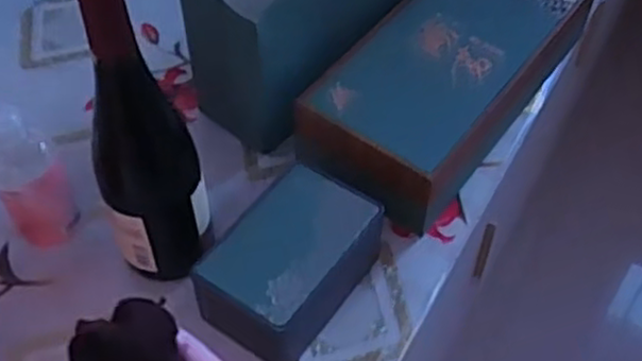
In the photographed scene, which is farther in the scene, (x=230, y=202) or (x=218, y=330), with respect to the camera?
(x=230, y=202)

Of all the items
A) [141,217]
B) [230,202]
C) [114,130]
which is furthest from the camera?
[230,202]

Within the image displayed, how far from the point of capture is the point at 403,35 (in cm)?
78.1

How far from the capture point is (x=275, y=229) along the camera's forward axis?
0.658 m

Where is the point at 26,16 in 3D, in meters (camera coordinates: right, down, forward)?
(-0.320, -0.179, 0.892)

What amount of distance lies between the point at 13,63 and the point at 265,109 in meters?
0.309

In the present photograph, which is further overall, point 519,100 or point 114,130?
point 519,100

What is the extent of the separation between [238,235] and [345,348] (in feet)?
0.444

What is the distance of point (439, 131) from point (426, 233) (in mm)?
100

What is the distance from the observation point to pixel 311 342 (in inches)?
26.58

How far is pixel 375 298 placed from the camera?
0.704 meters

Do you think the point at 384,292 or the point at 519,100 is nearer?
the point at 384,292

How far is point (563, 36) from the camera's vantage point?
0.827 m

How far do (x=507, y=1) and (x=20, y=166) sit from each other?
49.8 cm

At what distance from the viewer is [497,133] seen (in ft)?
2.592

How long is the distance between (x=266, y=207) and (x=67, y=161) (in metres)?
0.183

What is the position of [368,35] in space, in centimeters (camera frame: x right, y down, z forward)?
(4.8, -14.6, 79.2)

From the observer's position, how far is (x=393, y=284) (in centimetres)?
71.5

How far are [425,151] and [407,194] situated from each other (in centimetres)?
4.2

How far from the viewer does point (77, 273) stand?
2.325 ft

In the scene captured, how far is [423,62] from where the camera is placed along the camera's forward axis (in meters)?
0.756

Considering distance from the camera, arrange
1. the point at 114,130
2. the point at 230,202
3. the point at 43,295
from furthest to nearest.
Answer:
the point at 230,202, the point at 43,295, the point at 114,130

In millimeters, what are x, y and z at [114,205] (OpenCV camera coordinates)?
(-159, 19, 629)
